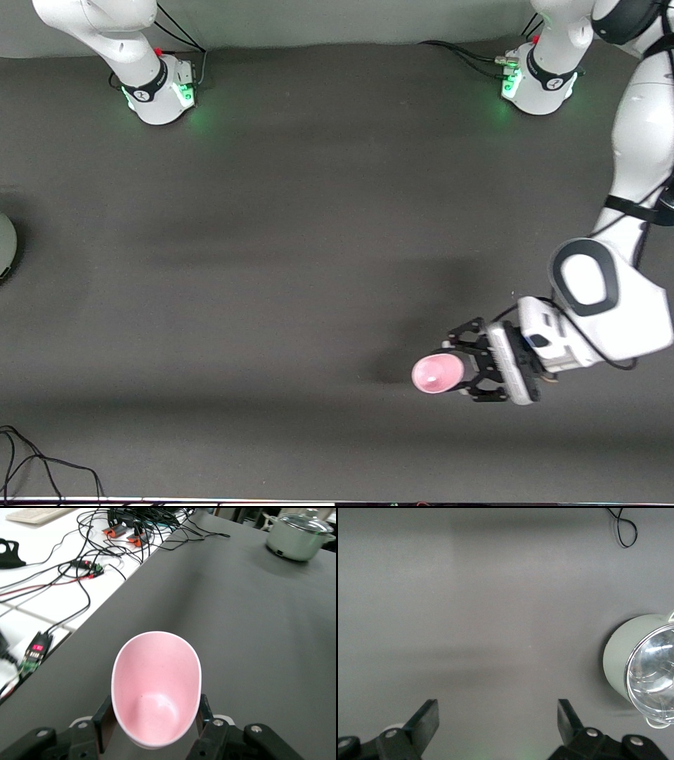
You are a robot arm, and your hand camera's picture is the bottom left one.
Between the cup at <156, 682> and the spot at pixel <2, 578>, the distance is 59.7 centimetres.
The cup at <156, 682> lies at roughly 19.1 centimetres from the camera.
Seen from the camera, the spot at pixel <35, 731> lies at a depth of 10.5 centimetres.
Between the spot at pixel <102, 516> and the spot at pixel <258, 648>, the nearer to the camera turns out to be the spot at pixel <258, 648>.
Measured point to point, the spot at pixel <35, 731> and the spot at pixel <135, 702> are 9.4 centimetres apart.
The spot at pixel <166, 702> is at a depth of 19.5 centimetres.
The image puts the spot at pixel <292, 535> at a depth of 91.0 centimetres.
